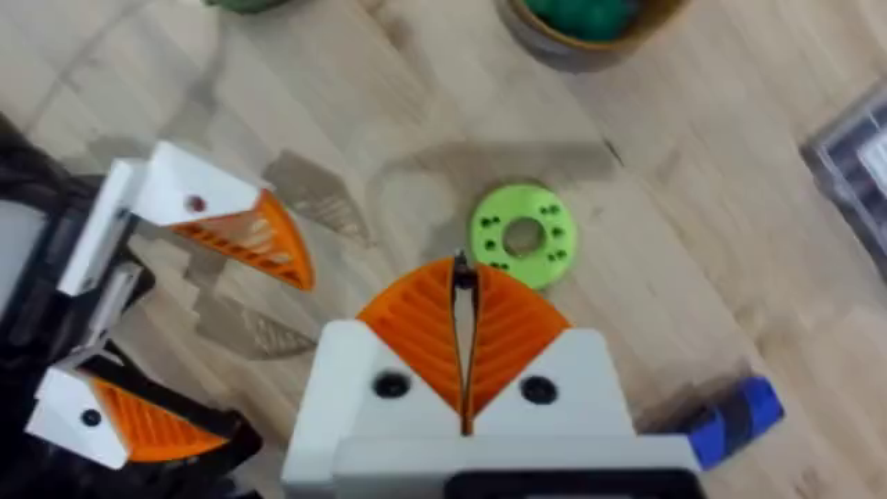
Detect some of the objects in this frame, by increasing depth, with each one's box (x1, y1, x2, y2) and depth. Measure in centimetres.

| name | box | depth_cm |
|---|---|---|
| clear plastic box | [801, 83, 887, 279] | 39.7 |
| green round disc | [470, 184, 578, 290] | 43.5 |
| blue plastic object | [678, 376, 784, 470] | 44.0 |

